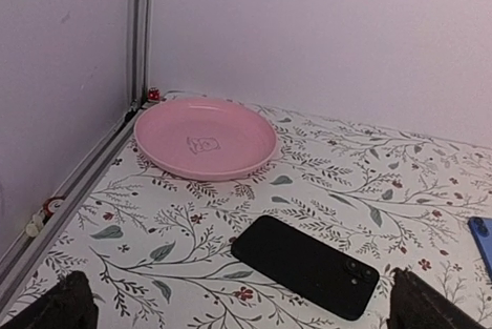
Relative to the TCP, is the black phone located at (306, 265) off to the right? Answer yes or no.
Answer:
Yes
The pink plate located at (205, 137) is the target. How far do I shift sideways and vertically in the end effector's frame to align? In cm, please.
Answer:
5.4 left, then 16.5 down
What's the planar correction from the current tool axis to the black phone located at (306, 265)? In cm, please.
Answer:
6.4 right, then 19.0 down
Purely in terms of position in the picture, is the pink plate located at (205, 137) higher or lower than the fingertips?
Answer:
Higher
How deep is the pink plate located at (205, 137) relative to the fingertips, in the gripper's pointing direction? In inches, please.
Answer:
15.4
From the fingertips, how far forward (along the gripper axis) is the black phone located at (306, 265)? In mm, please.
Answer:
173
